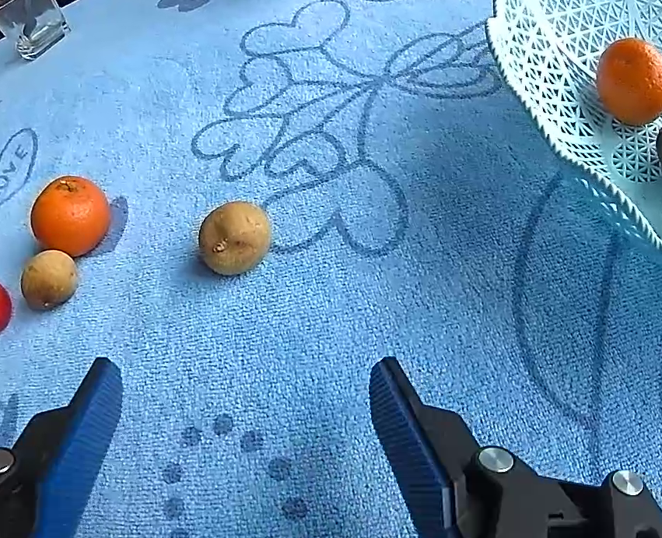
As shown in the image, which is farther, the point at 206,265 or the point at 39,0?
the point at 39,0

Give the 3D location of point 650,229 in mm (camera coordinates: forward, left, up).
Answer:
(102, -82, 9)

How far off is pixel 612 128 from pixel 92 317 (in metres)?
0.25

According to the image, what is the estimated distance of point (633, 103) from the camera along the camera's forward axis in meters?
0.17

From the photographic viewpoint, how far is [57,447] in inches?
2.96

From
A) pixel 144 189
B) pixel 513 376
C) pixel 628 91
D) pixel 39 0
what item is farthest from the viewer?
pixel 39 0

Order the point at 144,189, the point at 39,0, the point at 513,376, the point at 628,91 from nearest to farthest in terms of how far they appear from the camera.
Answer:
the point at 513,376 → the point at 628,91 → the point at 144,189 → the point at 39,0

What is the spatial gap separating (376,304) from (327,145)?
0.09 m

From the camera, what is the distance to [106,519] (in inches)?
5.01

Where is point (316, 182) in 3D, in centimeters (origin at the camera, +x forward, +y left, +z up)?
(20.0, 0.6, 3.6)

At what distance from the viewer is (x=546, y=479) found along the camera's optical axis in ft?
0.27

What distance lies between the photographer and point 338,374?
150 millimetres

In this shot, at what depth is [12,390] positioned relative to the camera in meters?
0.16

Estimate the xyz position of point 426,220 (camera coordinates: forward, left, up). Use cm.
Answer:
(17.8, -3.7, 1.8)

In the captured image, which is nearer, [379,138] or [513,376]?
[513,376]

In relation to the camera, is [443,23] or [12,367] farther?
[443,23]

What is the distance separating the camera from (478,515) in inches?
2.83

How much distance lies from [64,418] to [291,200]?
134mm

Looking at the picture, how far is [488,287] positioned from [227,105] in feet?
0.56

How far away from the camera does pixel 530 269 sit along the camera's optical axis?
0.519 ft

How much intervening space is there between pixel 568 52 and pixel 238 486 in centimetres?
22.8

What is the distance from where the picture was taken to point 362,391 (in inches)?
5.75

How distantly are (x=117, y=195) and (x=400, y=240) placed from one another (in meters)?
0.14
